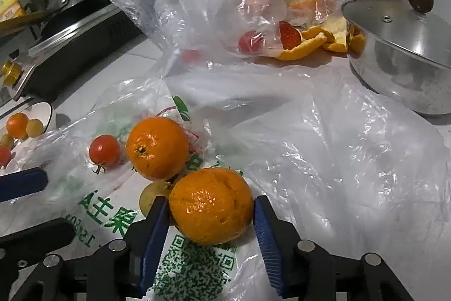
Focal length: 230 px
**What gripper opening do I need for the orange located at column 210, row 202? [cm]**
I'd estimate 4.0 centimeters.

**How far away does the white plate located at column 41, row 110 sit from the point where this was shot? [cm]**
I'd estimate 25.8 centimeters.

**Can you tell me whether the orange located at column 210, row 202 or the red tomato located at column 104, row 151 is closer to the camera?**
Looks like the orange.

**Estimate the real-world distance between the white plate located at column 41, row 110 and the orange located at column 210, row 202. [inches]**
Around 11.4 inches.

